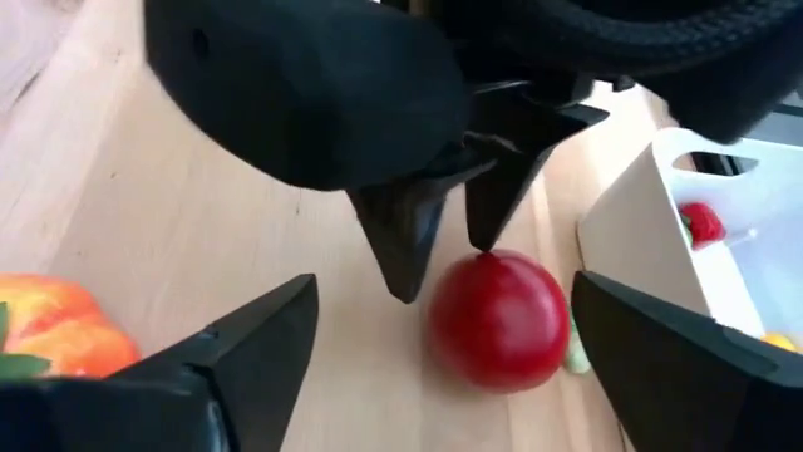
The white bin located at [734, 280] lies ahead of the gripper tips, along the gripper axis, by 161 millimetres.
The side of the gripper that the orange pepper located at [59, 330] is on is the left.
From where the picture was taken, the round red toy apple located at [497, 320] is about 181 millimetres away.
The gripper's vertical error to the orange pepper located at [59, 330], expressed in its own frame, is 27 millimetres down.
To point right at the round red toy apple located at [497, 320], I need to shift 32 millimetres to the right and 46 millimetres down.
Aligning the TCP with the white bin located at [734, 280] requires a shift to the right.
